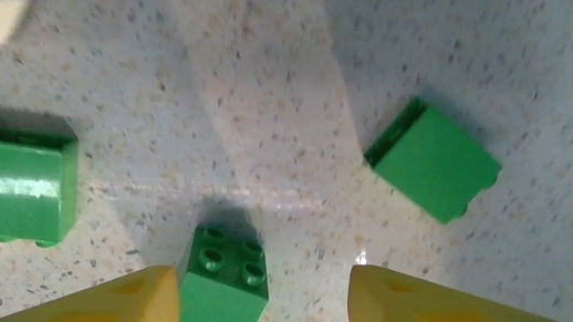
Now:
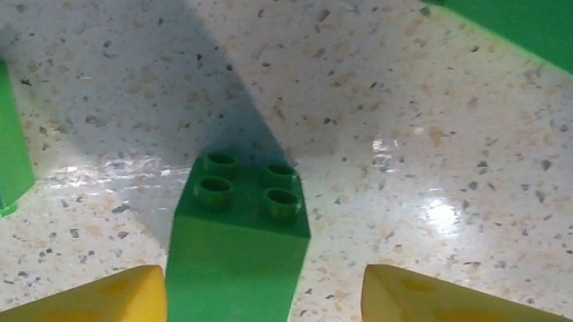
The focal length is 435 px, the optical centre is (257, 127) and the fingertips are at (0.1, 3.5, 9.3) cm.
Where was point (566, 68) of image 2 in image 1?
[439, 219]
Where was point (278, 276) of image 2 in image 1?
[243, 320]
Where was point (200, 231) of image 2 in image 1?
[199, 284]
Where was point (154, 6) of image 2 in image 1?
[192, 125]
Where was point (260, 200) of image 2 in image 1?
[239, 269]
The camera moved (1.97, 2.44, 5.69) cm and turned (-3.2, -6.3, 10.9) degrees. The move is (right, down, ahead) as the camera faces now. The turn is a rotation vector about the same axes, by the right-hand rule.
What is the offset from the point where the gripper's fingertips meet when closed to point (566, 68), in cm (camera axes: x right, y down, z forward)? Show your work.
Match in image 1: (439, 219)
Lens distortion: small
Without the rotation = (439, 219) rotated by (3.2, 6.3, -10.9) degrees = (509, 156)
Parallax in y = 156 - 68 = 88 px
Pixels from centre = 156 - 127 = 29 px
Depth = (focal length * move down - pixels from centre * move ahead) / parallax = (435 * 2.44 - 29 * 5.69) / 88 = (1061.4 - 165.01) / 88 = 896.39 / 88 = 10.2 cm
Right of the camera: about 7.4 cm
Down from the camera: about -1.4 cm
From the fingertips = (right, down, depth) - fingertips = (7.4, -1.4, 10.2) - (0.1, 3.5, 9.3) = (7.3, -4.9, 0.9) cm
Would closing now pinch that exact spot? no
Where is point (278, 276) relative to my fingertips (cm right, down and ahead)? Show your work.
Match in image 1: (243, 320)
Lens distortion: small
Without the rotation = (243, 320) rotated by (3.2, 6.3, -10.9) degrees = (324, 288)
Parallax in x = 324 - 278 = 46 px
Pixels from centre = 324 - 257 = 67 px
Depth = (focal length * move right - pixels from centre * move ahead) / parallax = (435 * 1.97 - 67 * 5.69) / 46 = (856.95 - 381.23) / 46 = 475.72 / 46 = 10.3 cm
Right of the camera = (x - centre x) * depth / focal length = (278 - 257) * 10.3 / 435 = 0.5 cm
Down from the camera = (y - centre y) * depth / focal length = (276 - 127) * 10.3 / 435 = 3.5 cm
From the fingertips = (right, down, depth) - fingertips = (0.5, 3.5, 10.3) - (0.1, 3.5, 9.3) = (0.4, 0.0, 1.0) cm
Would closing now pinch that exact spot? maybe
